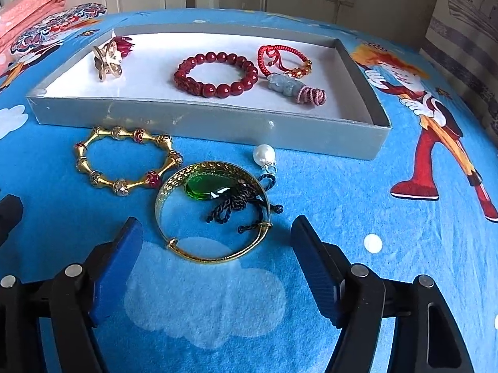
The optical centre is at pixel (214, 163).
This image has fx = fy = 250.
Provide the 3D position vector of the green pendant in the camera's frame, axes x forward, y right, z up, in centimetres. Answer: (13.7, -0.9, -1.5)
